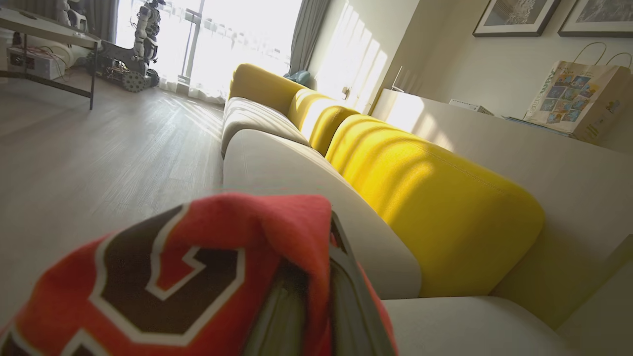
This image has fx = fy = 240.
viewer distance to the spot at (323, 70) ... 9.7 feet
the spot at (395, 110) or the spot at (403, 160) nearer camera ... The spot at (403, 160)
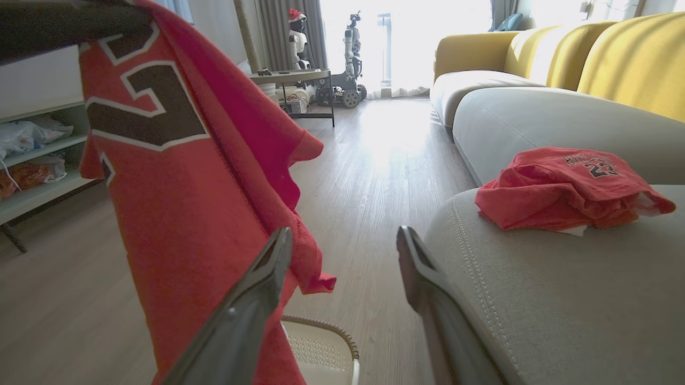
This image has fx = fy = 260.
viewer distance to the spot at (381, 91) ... 12.1 feet
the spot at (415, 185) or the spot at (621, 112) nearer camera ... The spot at (621, 112)
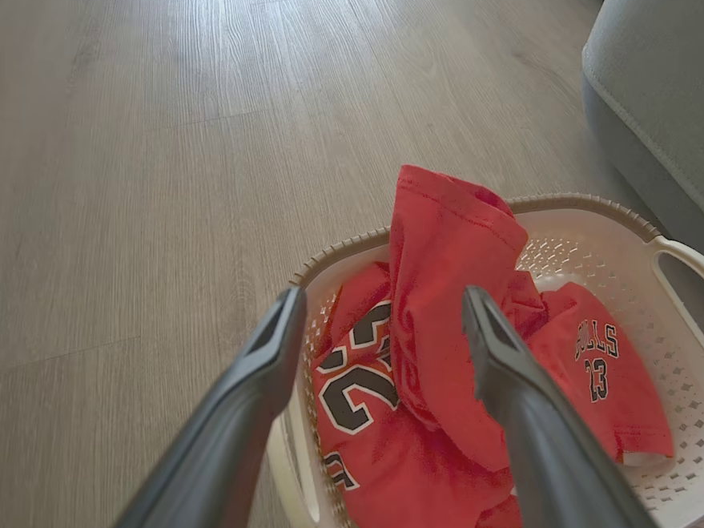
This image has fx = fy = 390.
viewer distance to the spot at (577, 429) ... 0.2 feet
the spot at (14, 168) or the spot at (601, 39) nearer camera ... The spot at (601, 39)
